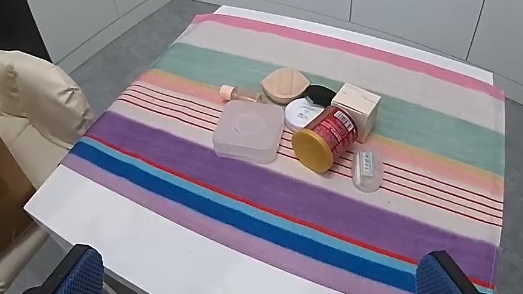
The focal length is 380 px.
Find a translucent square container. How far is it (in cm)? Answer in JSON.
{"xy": [250, 128], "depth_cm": 47.2}
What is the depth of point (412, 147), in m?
0.469
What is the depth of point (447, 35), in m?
1.182
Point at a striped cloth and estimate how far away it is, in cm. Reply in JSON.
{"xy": [437, 136], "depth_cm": 47.9}
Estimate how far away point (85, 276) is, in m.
0.092
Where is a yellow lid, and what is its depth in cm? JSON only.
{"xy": [311, 150], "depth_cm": 43.1}
